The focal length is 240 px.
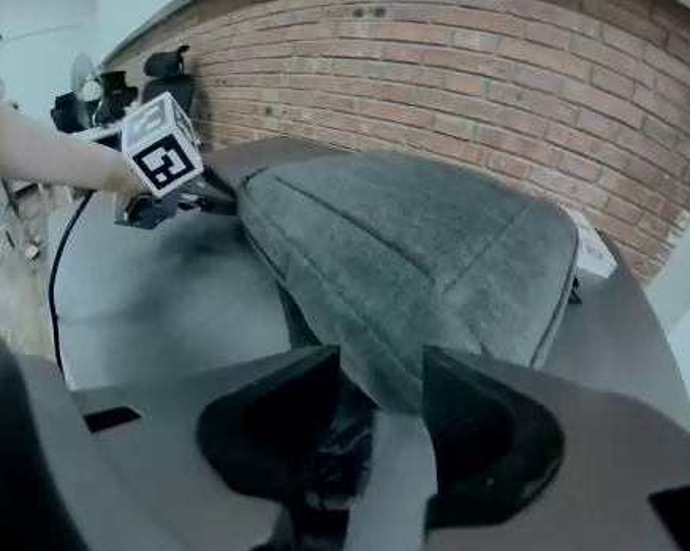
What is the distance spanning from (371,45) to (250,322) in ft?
2.494

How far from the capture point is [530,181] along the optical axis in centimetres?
48.4

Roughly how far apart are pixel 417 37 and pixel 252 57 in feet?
2.315

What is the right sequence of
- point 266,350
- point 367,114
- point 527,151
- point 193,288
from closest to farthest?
point 266,350, point 193,288, point 527,151, point 367,114

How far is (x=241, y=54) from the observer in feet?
2.424

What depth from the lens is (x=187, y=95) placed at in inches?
34.72

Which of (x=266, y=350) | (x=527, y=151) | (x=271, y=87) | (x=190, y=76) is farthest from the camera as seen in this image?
(x=190, y=76)

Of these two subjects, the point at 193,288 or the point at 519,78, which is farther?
the point at 519,78

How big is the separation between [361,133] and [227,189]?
52.3cm

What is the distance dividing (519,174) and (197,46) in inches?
64.30

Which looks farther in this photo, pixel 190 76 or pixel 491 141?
pixel 190 76

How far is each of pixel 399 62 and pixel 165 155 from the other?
63.6 cm

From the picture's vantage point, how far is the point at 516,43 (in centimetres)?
30.7

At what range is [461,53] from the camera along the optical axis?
392 millimetres

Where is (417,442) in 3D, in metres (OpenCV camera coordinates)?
(0.053, 0.136, 0.173)

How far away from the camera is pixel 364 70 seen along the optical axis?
54.9 cm

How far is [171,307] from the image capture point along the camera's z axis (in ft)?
0.817

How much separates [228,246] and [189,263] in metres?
0.060

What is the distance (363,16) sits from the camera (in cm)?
44.7

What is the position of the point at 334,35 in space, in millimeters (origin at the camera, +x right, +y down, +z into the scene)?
(-61, -731, 523)

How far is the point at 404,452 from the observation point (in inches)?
6.62

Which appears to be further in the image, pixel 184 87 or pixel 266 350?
pixel 184 87

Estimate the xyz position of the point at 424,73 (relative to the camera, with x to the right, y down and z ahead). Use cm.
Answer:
(20.0, -53.2, 47.2)
